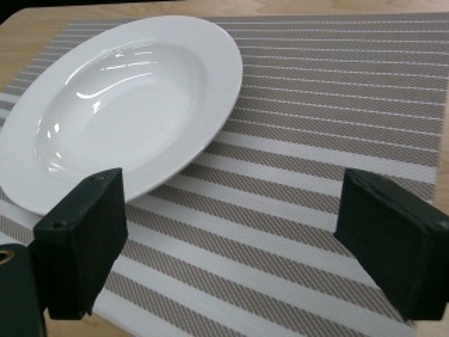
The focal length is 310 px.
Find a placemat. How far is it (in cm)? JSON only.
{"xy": [235, 267], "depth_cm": 17.8}
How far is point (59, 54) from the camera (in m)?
0.39
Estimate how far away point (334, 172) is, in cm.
19.3
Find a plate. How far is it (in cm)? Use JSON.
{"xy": [125, 107], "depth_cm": 27.5}
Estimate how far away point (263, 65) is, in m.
0.27
